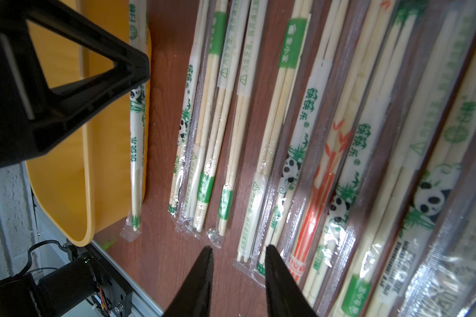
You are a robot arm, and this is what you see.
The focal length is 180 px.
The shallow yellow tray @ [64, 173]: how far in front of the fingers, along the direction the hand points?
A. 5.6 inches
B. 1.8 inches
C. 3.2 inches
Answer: A
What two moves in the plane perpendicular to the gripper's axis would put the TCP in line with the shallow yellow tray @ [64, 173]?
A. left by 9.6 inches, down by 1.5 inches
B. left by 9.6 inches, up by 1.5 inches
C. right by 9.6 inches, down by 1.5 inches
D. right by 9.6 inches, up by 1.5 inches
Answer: A
